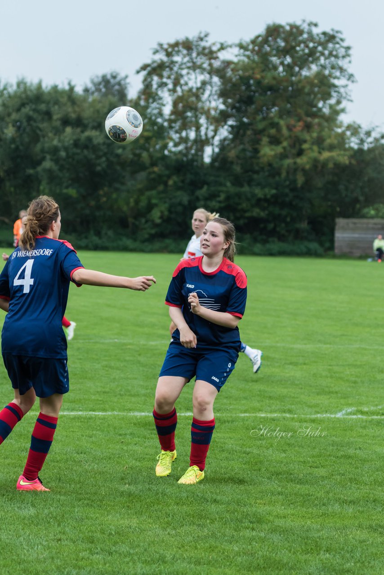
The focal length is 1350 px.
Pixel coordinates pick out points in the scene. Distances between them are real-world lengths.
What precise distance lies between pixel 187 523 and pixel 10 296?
2.32 meters

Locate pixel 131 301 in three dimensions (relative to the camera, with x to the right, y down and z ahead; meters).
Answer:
(-1.53, 0.36, 33.97)

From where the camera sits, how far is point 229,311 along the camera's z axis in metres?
9.67

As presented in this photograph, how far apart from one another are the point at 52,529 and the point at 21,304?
1.80 metres

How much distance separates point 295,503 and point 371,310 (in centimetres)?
2358

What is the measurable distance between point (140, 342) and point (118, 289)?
18.1 meters

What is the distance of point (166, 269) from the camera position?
53844 millimetres

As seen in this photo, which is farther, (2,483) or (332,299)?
(332,299)

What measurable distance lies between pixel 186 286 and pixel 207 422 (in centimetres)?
104

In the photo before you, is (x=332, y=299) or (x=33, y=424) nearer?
(x=33, y=424)

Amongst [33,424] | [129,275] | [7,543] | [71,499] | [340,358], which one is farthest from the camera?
[129,275]

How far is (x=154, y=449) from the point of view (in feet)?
36.1

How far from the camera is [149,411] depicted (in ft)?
44.2

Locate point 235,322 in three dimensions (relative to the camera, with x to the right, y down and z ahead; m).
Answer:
(0.31, 0.25, 9.66)

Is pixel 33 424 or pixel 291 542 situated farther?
pixel 33 424

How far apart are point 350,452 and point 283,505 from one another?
2707mm

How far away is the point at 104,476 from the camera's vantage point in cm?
942

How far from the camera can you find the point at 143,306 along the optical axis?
3225 centimetres

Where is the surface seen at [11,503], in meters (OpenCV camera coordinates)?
(-1.09, 1.30, 8.13)

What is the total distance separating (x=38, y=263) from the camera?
8.62 meters

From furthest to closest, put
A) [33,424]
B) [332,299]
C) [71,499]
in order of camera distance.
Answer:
[332,299] → [33,424] → [71,499]

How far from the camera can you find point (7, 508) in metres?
7.93

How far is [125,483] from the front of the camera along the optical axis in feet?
30.0
